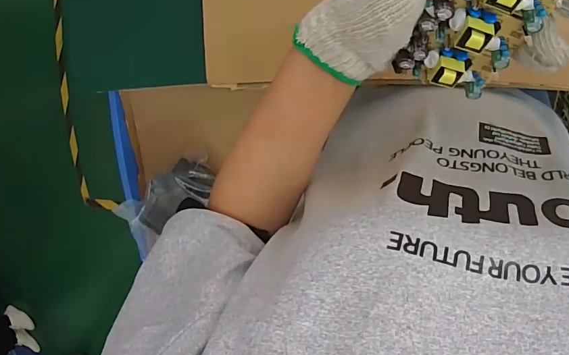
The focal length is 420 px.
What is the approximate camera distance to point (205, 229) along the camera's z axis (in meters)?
0.293

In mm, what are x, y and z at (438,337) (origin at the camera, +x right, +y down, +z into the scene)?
(64, 72, 166)

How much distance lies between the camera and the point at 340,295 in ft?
0.602

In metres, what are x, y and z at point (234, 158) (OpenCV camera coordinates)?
(-0.036, -0.014, 0.300)

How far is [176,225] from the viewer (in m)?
0.293

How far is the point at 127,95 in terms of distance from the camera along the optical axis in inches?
30.48

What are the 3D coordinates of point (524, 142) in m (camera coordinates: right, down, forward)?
(0.180, -0.026, 0.278)

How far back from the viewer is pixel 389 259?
0.626ft

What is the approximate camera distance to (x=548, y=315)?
0.528 ft

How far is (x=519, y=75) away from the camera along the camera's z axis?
0.361 metres

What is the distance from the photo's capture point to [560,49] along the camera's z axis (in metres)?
0.172

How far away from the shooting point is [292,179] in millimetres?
299
